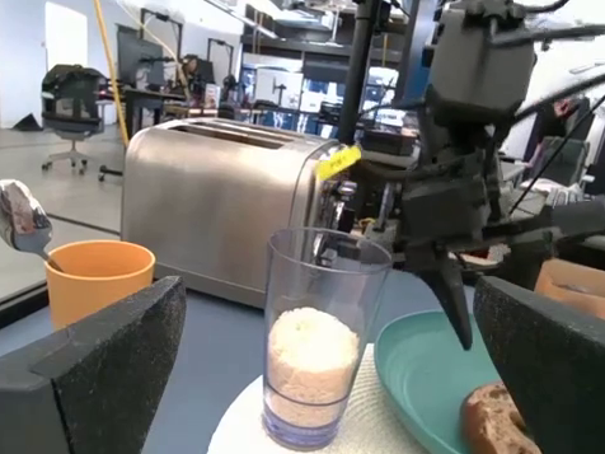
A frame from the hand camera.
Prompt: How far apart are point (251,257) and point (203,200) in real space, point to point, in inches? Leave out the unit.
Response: 3.3

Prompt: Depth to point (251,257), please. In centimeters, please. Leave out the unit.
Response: 46.4

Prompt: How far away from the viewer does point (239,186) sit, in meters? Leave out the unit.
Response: 0.448

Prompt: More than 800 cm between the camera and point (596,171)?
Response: nope

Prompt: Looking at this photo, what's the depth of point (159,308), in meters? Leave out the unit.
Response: 0.088

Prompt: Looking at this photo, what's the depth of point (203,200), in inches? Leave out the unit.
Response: 18.1

